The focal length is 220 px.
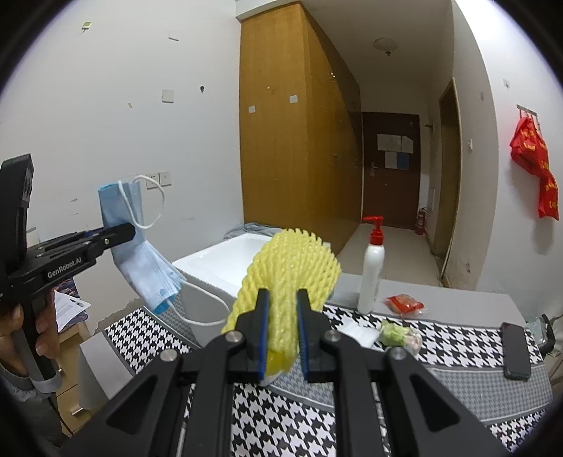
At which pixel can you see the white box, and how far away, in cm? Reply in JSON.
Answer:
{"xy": [225, 267], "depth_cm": 36.9}

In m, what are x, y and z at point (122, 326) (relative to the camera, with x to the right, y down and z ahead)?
(-0.351, 0.193, 0.351)

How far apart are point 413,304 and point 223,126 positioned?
1594 millimetres

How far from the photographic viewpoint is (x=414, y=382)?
0.048 metres

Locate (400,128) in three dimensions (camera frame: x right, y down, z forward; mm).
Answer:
(2013, -1885, 2916)

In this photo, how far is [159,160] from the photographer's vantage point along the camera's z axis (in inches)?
40.83

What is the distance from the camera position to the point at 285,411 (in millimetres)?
217

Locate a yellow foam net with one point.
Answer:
[289, 271]

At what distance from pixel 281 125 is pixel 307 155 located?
0.992ft

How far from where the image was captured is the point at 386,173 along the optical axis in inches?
130.16

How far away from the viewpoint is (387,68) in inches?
81.76

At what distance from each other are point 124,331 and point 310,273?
0.443m

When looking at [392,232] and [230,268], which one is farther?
[392,232]

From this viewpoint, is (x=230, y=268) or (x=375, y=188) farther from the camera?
(x=375, y=188)

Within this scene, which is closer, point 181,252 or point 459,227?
point 181,252

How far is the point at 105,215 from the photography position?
6.18 inches

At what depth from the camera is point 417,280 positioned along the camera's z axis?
183.1 cm

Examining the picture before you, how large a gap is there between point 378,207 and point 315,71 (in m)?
2.792

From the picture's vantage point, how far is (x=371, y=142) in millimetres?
3265
